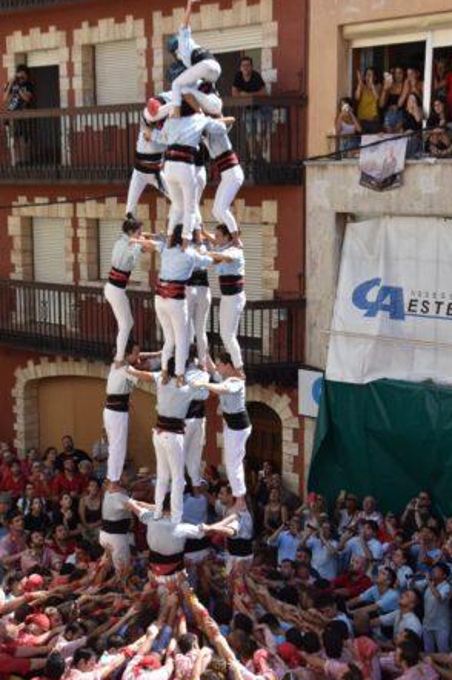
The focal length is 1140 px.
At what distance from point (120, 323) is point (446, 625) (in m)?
4.96

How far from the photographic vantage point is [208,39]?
60.8ft

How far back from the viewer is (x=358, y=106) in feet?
55.6

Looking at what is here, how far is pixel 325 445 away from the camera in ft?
56.0

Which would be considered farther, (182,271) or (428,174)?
(428,174)

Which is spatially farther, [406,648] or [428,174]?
[428,174]

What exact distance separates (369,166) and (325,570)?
19.2 ft

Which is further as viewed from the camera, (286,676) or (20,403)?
(20,403)

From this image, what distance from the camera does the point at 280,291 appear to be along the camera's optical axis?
58.6 ft

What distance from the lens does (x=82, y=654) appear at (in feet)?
33.6

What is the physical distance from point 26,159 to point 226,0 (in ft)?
17.6

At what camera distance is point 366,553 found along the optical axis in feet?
45.6

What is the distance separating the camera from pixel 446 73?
16.1 m

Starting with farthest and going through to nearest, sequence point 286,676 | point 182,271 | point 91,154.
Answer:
point 91,154
point 182,271
point 286,676

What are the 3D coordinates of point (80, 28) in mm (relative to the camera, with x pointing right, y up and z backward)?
(-2593, 5552, -20363)

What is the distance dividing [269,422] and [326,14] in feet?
21.1

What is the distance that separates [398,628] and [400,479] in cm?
476

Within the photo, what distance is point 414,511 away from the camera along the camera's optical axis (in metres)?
15.0

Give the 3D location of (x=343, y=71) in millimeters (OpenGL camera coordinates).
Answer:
(1746, 3983, -16996)

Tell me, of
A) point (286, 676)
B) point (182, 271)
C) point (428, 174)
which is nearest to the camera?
point (286, 676)

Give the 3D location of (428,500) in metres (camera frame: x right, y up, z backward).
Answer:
(2.71, -2.15, -15.20)

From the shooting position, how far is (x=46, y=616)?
37.7 ft

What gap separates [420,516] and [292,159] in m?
5.88
